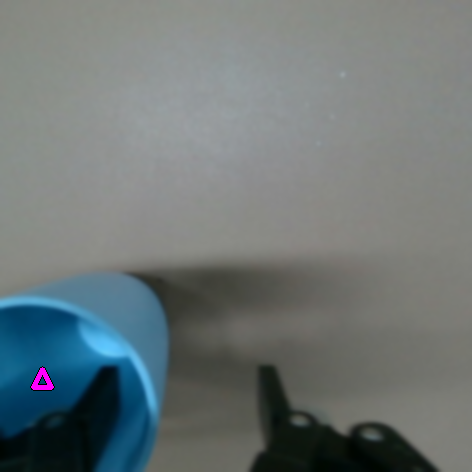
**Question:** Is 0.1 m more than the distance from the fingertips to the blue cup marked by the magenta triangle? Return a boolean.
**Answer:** True

